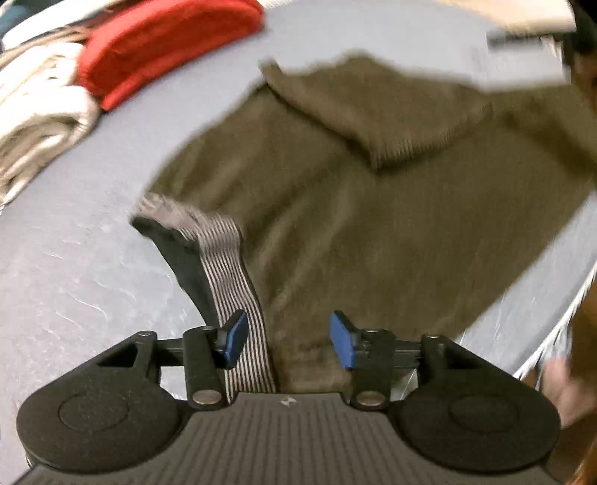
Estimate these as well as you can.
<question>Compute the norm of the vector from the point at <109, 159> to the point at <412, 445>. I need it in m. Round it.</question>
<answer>0.65</answer>
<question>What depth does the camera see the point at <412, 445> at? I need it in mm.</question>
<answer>44</answer>
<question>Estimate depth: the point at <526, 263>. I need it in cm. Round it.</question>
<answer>19</answer>
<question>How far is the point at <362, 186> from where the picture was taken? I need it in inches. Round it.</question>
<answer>10</answer>
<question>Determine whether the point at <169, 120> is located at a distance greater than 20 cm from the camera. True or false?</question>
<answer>True</answer>
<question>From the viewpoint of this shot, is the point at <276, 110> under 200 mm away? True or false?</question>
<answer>False</answer>
